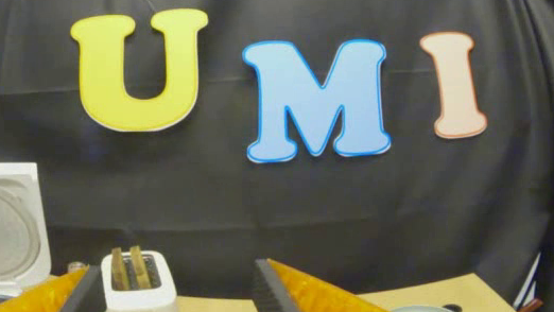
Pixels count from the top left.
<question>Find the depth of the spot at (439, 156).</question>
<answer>92.2 cm</answer>
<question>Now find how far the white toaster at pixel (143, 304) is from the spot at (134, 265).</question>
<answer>10.8 cm</answer>
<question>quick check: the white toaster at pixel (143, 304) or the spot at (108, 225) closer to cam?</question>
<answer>the white toaster at pixel (143, 304)</answer>
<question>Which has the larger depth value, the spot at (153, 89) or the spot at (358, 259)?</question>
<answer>the spot at (358, 259)</answer>
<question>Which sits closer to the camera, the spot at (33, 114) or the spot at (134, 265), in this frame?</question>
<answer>the spot at (134, 265)</answer>
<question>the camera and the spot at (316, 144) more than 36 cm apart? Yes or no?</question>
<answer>yes</answer>
